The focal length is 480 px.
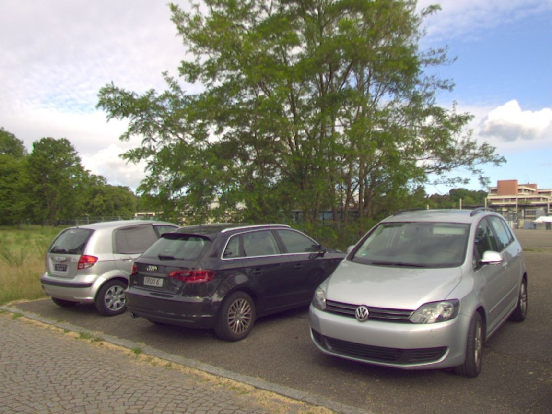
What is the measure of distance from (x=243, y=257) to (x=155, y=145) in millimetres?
7406

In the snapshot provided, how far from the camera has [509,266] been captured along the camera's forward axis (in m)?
4.99

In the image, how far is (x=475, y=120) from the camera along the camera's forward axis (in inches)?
680

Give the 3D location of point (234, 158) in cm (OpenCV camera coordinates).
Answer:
(-115, -131, 1335)

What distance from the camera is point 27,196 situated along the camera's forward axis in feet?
191

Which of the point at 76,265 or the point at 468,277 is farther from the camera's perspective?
the point at 76,265

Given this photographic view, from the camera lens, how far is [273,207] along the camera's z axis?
12.6 metres

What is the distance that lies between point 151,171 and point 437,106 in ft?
35.2

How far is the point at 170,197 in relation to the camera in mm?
13347

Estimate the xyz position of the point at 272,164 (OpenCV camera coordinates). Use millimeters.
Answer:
(-87, -1195, 13850)

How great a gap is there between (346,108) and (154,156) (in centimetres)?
485

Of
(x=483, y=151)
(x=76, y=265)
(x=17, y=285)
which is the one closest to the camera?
(x=76, y=265)

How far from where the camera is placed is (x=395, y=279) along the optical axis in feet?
15.9

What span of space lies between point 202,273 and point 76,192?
56.4 meters

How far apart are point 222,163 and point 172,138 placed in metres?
1.76

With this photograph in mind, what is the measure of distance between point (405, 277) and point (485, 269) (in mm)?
898

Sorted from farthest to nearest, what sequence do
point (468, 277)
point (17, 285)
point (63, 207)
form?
point (63, 207) > point (17, 285) > point (468, 277)

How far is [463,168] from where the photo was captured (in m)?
16.7

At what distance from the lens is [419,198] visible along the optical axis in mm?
15740

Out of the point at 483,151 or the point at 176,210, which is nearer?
the point at 176,210

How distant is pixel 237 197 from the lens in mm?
11073

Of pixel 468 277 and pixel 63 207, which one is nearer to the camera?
pixel 468 277

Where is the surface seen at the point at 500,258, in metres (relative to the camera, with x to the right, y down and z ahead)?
(2.34, 0.52, 4.94)
